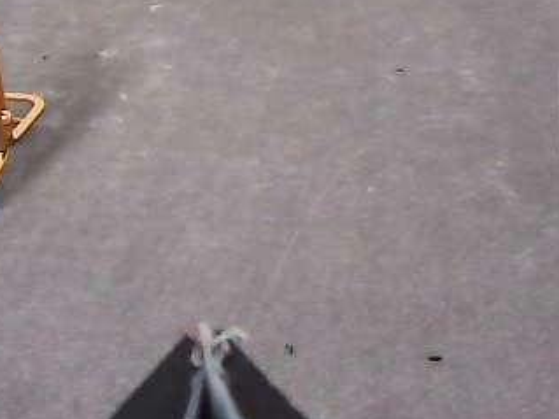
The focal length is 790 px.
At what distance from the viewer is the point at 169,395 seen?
0.103 metres

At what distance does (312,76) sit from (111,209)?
0.575 feet

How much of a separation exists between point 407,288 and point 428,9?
30.6 centimetres

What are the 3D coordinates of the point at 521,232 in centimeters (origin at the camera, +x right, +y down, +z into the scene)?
(10.5, 1.0, 35.7)

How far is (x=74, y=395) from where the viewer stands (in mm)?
270

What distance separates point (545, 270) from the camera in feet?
1.101

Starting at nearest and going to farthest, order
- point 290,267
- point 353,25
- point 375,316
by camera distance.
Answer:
point 375,316 → point 290,267 → point 353,25

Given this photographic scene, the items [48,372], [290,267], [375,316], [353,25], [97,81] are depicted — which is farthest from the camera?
[353,25]

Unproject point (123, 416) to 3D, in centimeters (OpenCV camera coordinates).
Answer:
(-1.9, 2.6, 9.7)

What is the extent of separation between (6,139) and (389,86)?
0.724 ft

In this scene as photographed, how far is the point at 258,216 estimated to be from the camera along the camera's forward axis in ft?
1.184

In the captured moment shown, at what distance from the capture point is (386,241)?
1.145ft

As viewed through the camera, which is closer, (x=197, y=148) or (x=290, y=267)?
(x=290, y=267)

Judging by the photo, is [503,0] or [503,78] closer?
[503,78]

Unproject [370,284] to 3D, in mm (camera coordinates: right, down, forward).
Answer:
(37, 31, 324)

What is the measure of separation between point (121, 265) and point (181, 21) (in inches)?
10.45

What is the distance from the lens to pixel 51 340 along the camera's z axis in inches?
11.47

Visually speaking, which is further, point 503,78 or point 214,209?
point 503,78

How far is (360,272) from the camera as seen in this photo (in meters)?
0.330

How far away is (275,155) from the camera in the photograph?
0.405 meters

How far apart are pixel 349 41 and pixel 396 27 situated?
0.042 meters

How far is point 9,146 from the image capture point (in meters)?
0.398

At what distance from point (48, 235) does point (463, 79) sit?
267mm
